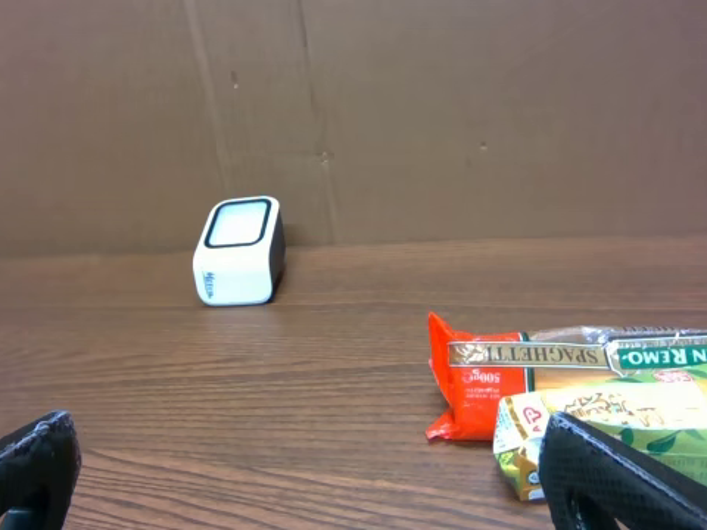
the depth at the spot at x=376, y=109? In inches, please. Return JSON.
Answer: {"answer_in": 22.7}
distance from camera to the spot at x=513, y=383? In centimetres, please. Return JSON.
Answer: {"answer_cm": 31.5}
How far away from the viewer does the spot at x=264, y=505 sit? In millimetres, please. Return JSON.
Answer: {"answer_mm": 297}
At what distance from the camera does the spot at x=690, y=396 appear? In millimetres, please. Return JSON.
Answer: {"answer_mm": 260}
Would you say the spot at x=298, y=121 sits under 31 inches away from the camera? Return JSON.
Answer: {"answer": true}
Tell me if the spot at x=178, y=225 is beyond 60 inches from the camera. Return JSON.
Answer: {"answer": false}
